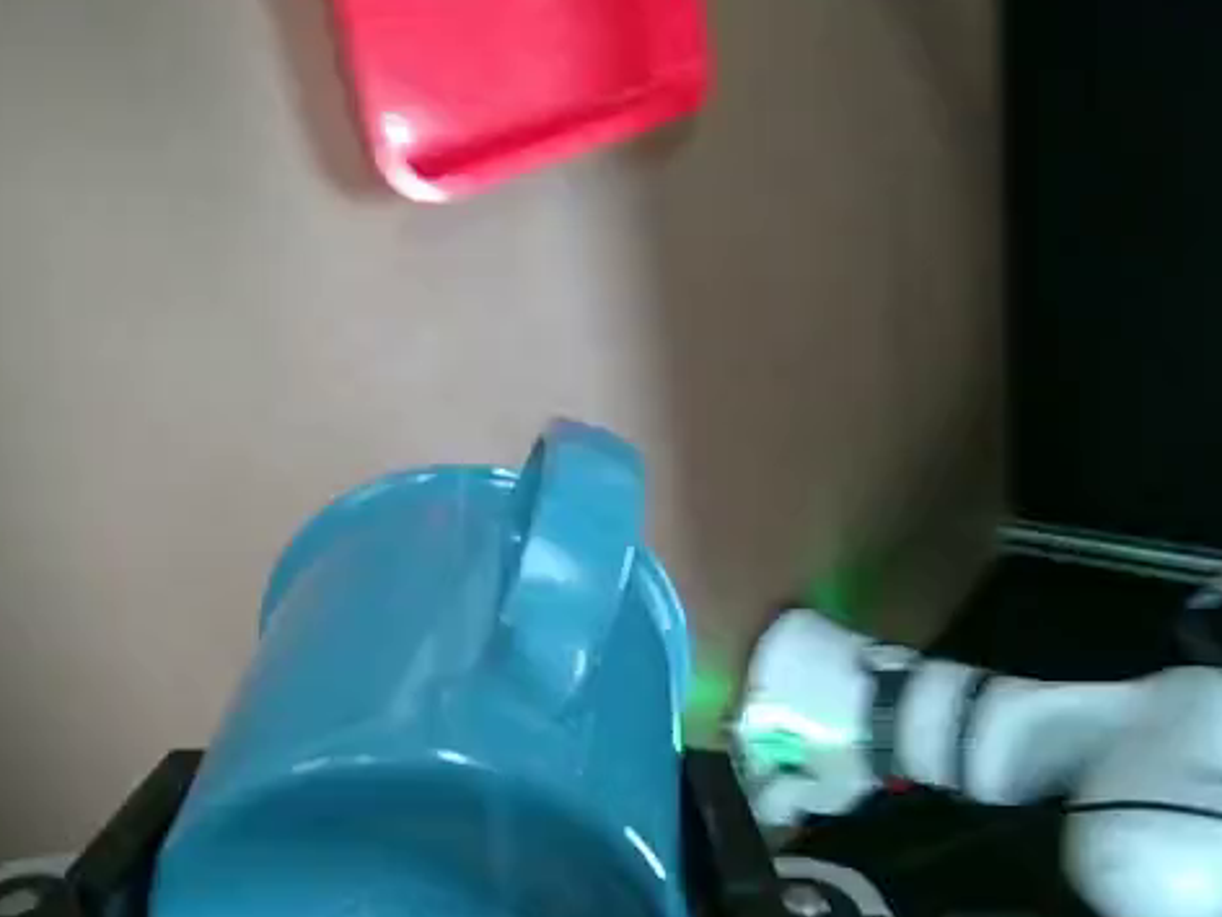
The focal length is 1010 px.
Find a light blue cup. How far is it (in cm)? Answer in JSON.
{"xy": [423, 856], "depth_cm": 10.9}
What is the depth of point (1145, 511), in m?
1.37
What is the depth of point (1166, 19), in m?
1.14
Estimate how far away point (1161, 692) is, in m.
0.78
